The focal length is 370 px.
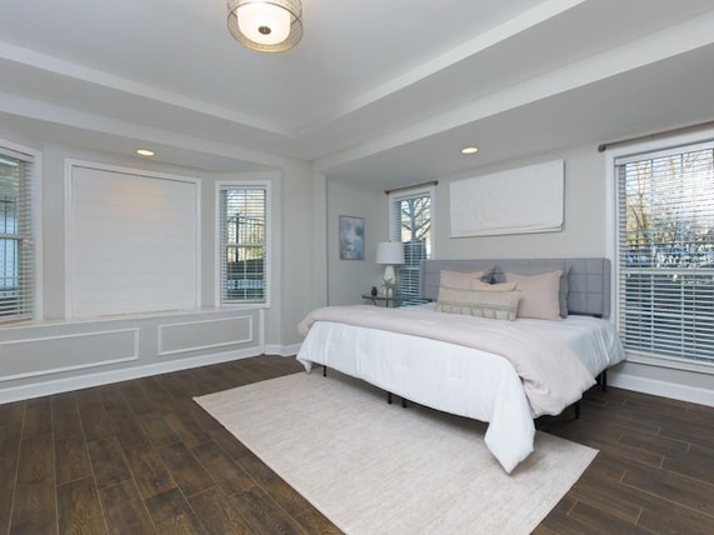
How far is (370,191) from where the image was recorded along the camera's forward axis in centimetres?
566

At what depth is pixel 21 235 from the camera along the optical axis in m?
3.36

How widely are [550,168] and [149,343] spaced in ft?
14.9

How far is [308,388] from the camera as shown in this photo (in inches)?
132

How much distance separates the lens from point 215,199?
15.3ft

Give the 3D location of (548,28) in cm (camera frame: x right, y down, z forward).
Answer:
(110, -137, 211)

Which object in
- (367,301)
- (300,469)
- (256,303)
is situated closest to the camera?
(300,469)

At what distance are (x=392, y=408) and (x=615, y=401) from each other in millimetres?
1858

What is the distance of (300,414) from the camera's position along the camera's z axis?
278 centimetres

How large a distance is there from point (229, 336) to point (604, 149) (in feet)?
14.4

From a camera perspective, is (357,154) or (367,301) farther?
(367,301)

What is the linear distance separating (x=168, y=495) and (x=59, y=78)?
2916mm

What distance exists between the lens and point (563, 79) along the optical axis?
252 cm

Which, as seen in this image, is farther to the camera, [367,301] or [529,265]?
[367,301]

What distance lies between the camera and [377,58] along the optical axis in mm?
2596

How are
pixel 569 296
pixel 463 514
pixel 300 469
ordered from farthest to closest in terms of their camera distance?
pixel 569 296 > pixel 300 469 > pixel 463 514

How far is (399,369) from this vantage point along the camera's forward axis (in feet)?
8.98

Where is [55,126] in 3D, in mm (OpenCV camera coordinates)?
(-2595, -1211, 3119)

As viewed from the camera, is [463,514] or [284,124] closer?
[463,514]

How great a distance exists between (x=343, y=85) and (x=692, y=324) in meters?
3.47

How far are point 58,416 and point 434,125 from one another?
3.87 meters

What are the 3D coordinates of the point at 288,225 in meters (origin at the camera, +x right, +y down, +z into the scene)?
(-0.89, -0.54, 4.74)

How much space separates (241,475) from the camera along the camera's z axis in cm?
199
